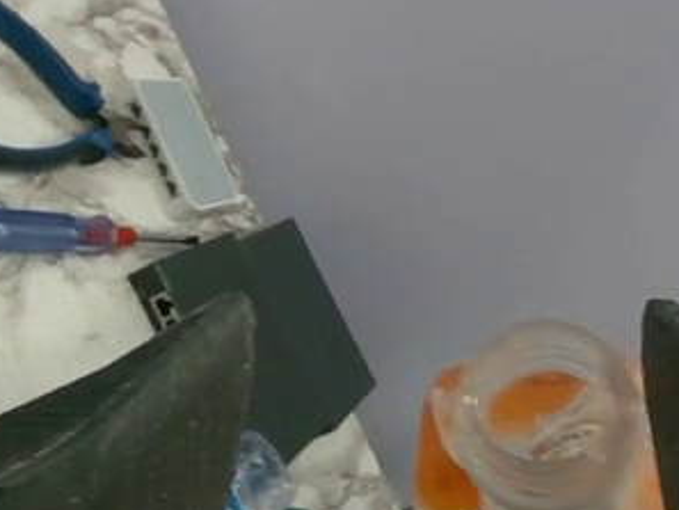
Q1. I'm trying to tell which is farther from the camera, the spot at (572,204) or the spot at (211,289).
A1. The spot at (572,204).

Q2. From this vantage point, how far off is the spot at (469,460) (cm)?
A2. 17.8cm.

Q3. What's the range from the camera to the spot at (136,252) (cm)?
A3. 60.7cm.

